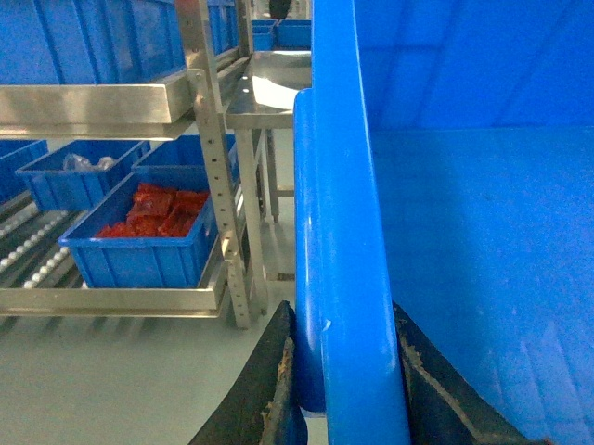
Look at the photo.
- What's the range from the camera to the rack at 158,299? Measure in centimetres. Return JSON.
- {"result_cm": 100.4}
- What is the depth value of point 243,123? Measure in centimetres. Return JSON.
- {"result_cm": 89.4}
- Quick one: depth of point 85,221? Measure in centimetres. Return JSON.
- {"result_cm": 105.0}
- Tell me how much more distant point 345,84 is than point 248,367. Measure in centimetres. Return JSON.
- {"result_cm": 3.6}
